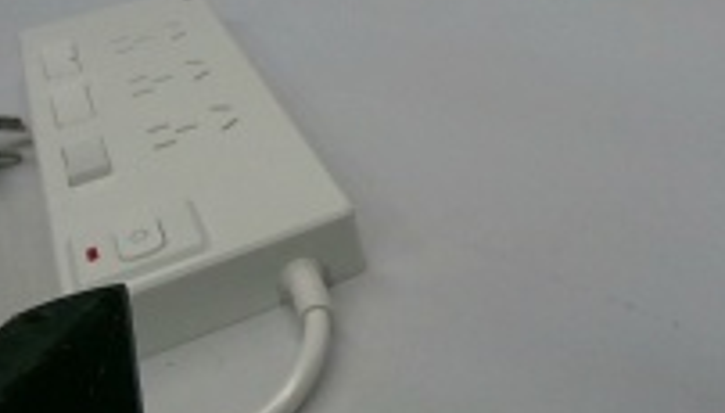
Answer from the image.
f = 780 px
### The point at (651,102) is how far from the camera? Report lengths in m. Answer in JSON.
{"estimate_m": 0.300}

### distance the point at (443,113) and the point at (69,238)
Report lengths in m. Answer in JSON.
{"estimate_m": 0.149}

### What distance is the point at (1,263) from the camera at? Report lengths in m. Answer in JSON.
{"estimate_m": 0.278}

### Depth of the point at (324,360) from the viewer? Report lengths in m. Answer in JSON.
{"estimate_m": 0.219}

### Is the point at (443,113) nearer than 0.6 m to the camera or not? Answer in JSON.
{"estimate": true}

